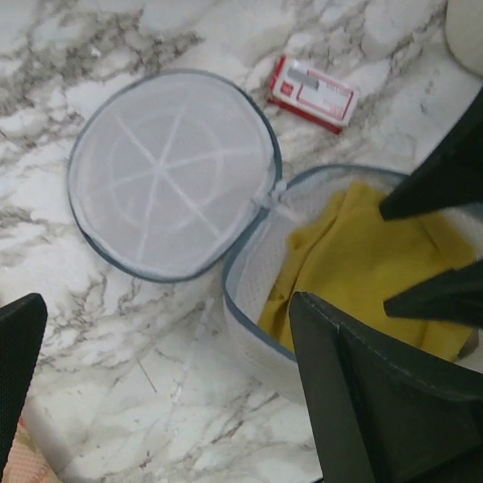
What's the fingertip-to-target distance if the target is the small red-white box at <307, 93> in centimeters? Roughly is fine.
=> Around 27 centimetres
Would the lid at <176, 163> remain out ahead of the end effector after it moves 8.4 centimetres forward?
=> Yep
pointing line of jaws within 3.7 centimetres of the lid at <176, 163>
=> Nope
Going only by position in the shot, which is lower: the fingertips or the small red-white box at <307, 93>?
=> The fingertips
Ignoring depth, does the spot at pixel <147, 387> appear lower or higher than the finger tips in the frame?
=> Lower
